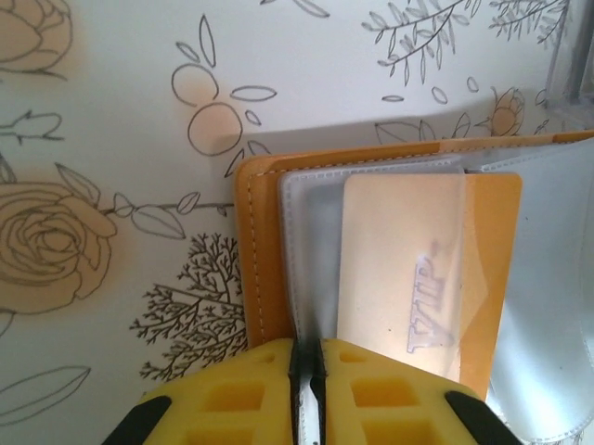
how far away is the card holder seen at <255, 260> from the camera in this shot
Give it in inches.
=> 3 inches
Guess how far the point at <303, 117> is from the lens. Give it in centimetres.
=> 9 centimetres
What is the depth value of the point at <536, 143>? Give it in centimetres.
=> 11 centimetres
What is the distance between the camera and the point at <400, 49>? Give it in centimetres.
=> 10 centimetres
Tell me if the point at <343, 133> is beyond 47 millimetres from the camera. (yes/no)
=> yes
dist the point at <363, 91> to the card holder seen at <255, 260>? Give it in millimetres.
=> 54 millimetres
